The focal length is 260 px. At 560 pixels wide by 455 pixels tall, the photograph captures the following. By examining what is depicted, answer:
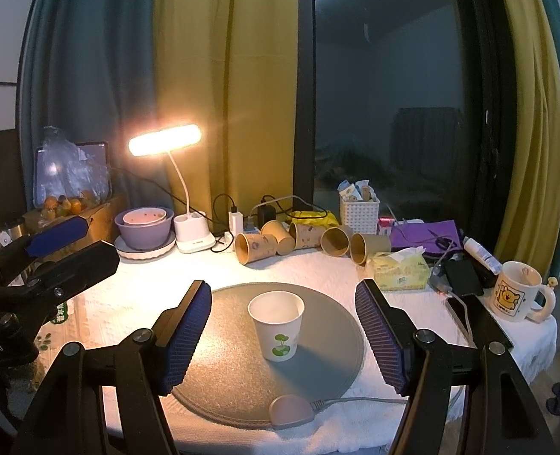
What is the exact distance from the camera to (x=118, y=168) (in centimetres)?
65.4

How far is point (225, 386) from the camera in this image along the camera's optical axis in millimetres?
290

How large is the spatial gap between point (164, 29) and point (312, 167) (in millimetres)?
570

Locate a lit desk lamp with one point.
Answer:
[165,141]

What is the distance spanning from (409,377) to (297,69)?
0.660m

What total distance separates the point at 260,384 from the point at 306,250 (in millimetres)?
409

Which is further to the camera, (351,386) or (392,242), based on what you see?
(392,242)

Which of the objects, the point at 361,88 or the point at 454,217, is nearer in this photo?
the point at 361,88

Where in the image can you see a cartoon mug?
(515, 297)

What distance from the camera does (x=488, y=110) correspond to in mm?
753

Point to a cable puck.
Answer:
[291,411]

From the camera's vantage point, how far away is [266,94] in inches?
23.19

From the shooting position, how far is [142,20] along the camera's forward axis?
1.410 ft

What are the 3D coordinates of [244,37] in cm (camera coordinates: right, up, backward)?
(-8.9, 46.1, -51.5)

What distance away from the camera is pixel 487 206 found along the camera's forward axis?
888 millimetres

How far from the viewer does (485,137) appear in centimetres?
80.8

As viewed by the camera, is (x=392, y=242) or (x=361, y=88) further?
(x=361, y=88)

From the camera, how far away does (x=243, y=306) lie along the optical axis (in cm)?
45.5

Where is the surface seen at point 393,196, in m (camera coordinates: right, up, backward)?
(0.425, 0.112, -0.919)

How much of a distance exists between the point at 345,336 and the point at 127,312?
381mm
